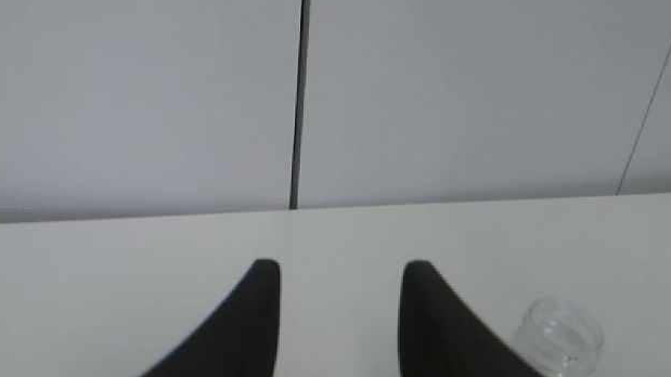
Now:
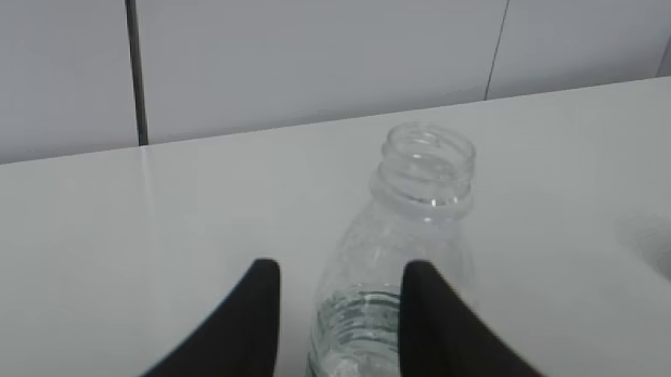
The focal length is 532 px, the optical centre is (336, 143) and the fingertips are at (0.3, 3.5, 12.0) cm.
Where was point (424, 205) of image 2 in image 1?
[557, 362]
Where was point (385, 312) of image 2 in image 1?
out of view
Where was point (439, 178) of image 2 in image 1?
[571, 346]
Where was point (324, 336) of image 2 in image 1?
out of view
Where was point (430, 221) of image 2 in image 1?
out of view
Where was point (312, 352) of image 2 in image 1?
out of view
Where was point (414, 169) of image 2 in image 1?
[550, 333]
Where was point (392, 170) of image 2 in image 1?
[531, 332]
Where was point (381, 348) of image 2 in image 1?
out of view
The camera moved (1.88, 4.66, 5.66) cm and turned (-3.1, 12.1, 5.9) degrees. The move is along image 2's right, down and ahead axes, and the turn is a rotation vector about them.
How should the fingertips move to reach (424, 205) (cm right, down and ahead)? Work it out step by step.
Same point in image 1: (557, 362)
Lens distortion: small
Corrected for the turn = (557, 362) rotated by (3.1, -12.1, -5.9) degrees = (449, 300)
Shift in y = 300 - 205 = 95 px
Pixels from centre = 300 - 143 = 157 px
Depth = (focal length · move down - pixels from centre · move ahead) / shift = (532 · 4.66 - 157 · 5.66) / 95 = (2479.12 - 888.62) / 95 = 1590.5 / 95 = 16.7 cm
Right of the camera = (x - centre x) · depth / focal length = (424 - 336) · 16.7 / 532 = 2.8 cm
Down from the camera = (y - centre y) · depth / focal length = (205 - 143) · 16.7 / 532 = 1.9 cm
Offset = (right, down, depth) - fingertips = (2.8, 1.9, 16.7) - (0.3, 3.5, 12.0) = (2.5, -1.6, 4.7) cm
Between the fingers? no
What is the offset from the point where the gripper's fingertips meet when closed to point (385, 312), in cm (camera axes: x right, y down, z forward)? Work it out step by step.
Same point in image 1: out of view, so can't triangulate
Estimated depth ≈ 18.0 cm
Right of the camera = (x - centre x) · depth / focal length = (385 - 336) · 18.0 / 532 = 1.7 cm
Down from the camera = (y - centre y) · depth / focal length = (312 - 143) · 18.0 / 532 = 5.7 cm
Offset = (right, down, depth) - fingertips = (1.7, 5.7, 18.0) - (0.3, 3.5, 12.0) = (1.4, 2.2, 6.0) cm
Between the fingers? no
